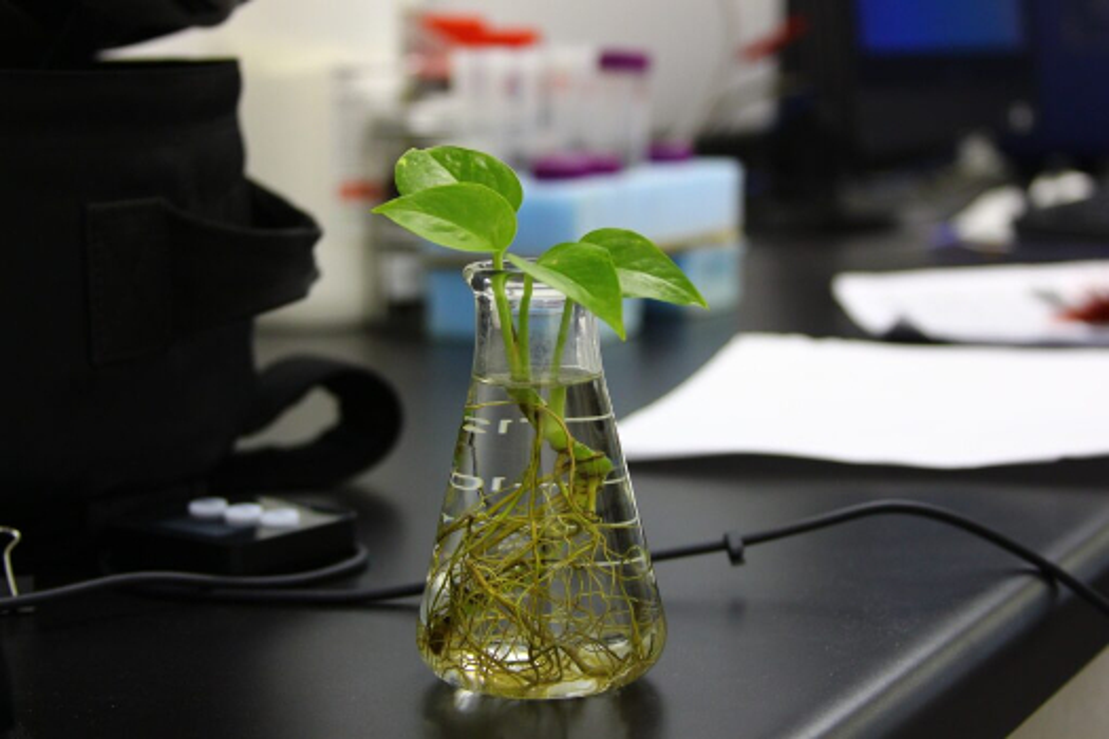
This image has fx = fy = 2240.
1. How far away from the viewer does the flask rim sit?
59.5cm
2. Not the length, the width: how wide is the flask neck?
2.9cm
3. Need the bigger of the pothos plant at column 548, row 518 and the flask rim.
The pothos plant
